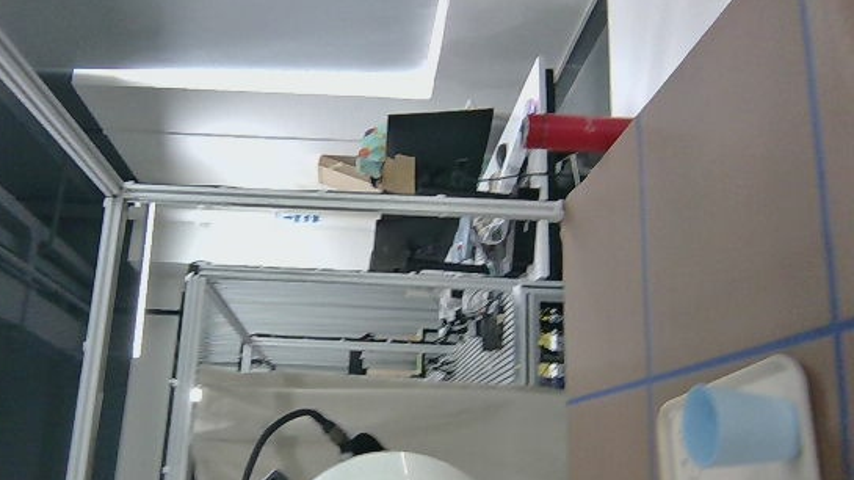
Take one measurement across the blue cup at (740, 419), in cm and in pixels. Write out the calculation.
Physical span ≈ 6.5 cm
Edges: (738, 391), (744, 463)
Span in the image = √((744 - 738)² + (463 - 391)²) = 72 px
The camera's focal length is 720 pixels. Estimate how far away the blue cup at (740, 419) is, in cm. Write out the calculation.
Distance from the camera = focal length × physical span / span in the image = 720 × 6.5 / 72 = 65.0 cm
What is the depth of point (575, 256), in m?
1.394
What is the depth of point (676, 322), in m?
0.937
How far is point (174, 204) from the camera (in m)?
1.480
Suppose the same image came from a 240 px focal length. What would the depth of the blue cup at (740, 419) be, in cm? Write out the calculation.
Distance from the camera = focal length × physical span / span in the image = 240 × 6.5 / 72 = 21.7 cm
